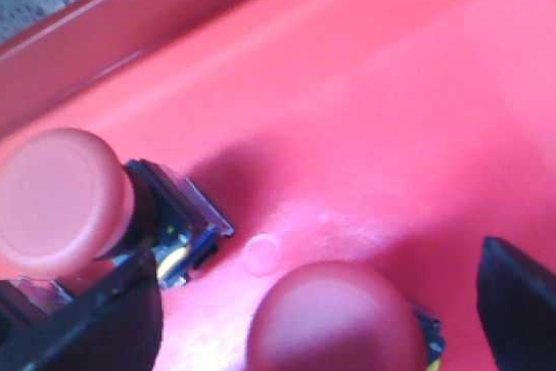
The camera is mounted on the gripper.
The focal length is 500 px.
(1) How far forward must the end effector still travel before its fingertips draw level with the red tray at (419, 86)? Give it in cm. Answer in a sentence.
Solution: For the fingertips to be even with the red tray at (419, 86), the arm must advance 9.0 centimetres.
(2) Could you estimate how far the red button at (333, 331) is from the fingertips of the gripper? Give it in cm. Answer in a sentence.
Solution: Distance from the claw tips to the red button at (333, 331) is estimated at 1.6 centimetres.
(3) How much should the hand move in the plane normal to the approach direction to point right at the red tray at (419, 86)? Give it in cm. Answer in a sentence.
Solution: Aligning the claw with the red tray at (419, 86) in the gripper's own frame takes 3.7 centimetres to the right and 2.5 centimetres up.
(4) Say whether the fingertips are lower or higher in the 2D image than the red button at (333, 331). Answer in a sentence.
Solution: In the 2D image, the fingertips appear higher than the red button at (333, 331).
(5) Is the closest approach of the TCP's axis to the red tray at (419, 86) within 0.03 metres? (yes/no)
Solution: No
